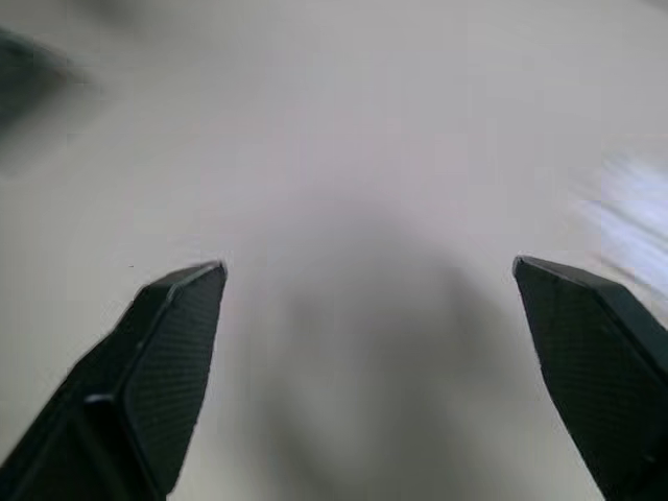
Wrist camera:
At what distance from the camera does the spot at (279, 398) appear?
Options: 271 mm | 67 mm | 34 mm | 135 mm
135 mm
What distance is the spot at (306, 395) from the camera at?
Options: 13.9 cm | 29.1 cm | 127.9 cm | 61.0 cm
13.9 cm
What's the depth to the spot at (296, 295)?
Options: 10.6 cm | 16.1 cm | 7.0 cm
16.1 cm
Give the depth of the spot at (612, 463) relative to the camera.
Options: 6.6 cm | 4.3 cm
6.6 cm
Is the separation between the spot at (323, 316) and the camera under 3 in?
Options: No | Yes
No
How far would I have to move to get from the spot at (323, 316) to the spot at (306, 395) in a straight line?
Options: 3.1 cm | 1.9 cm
3.1 cm
